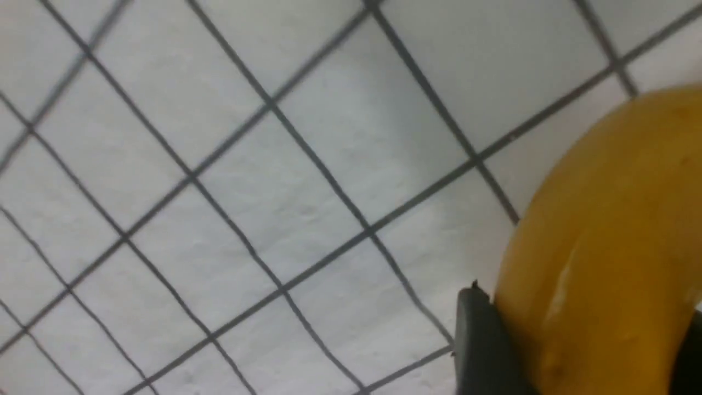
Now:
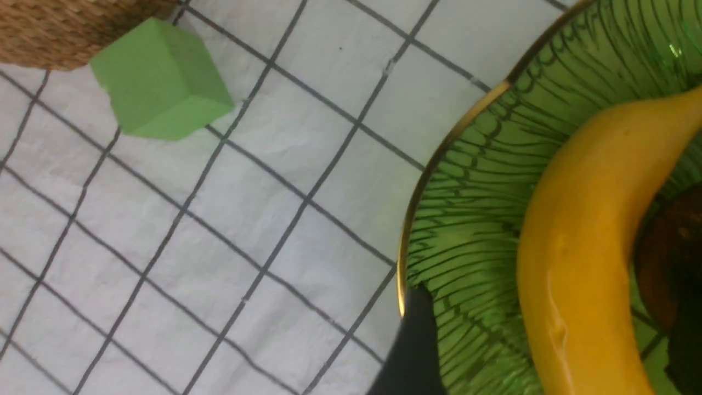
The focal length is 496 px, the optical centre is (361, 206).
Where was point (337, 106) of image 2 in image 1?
out of view
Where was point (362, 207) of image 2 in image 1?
out of view
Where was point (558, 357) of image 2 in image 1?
on the gripper
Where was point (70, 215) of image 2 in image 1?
out of view
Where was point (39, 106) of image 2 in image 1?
out of view
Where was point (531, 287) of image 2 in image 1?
moved
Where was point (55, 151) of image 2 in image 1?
out of view
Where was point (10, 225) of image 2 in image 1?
out of view
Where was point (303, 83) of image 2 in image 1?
out of view
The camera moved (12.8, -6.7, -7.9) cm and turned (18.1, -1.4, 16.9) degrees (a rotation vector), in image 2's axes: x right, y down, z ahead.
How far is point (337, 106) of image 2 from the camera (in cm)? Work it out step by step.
In image 1: out of view, so can't triangulate
Estimated depth ~ 21.5 cm
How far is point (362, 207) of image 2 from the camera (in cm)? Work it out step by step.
In image 1: out of view, so can't triangulate
Estimated depth ~ 21.4 cm
